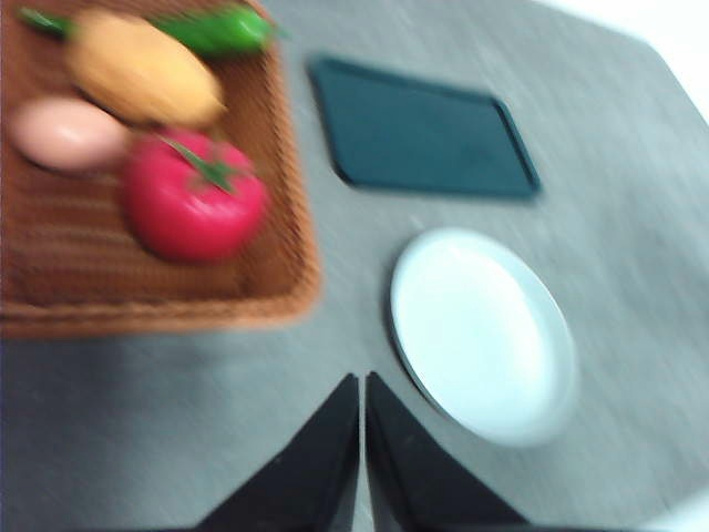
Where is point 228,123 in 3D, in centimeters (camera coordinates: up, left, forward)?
(11.2, 10.5, 39.6)

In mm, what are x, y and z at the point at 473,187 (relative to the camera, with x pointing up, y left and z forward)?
(83, -116, 529)

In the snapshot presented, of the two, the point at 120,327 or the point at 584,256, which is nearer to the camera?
the point at 120,327

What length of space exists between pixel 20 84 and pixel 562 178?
55.4 cm

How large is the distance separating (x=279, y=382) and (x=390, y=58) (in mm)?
406

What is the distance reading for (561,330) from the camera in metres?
0.47

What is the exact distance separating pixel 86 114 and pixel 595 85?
76.0 cm

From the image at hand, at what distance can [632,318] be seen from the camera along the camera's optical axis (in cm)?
55.3

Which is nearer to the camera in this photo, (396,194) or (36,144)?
(36,144)

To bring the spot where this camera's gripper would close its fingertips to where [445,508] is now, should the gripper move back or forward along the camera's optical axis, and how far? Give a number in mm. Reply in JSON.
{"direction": "back", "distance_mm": 53}

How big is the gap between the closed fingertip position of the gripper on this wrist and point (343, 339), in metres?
0.25

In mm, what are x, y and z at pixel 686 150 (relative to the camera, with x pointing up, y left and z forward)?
(198, -548, 857)

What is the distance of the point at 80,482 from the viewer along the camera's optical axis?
0.853 feet

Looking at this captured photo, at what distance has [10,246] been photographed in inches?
11.29

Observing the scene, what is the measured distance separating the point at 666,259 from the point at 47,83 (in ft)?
2.25

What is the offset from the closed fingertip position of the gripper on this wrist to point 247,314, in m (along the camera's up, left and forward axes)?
(0.003, 0.066, 0.158)

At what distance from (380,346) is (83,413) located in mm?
199

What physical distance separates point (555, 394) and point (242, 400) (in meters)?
0.27

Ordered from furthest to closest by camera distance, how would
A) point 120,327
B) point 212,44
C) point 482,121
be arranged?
point 482,121 → point 212,44 → point 120,327

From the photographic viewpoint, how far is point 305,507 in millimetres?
71

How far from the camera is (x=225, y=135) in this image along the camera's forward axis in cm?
39.5

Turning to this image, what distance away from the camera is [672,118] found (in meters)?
0.90

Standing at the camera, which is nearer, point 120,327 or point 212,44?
point 120,327

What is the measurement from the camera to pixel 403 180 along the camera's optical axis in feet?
1.59

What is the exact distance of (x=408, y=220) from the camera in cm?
46.5

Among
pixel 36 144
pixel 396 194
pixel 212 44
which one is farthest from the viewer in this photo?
pixel 396 194

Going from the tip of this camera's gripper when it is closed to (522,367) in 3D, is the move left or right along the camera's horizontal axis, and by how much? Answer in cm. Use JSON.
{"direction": "right", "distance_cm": 13.7}
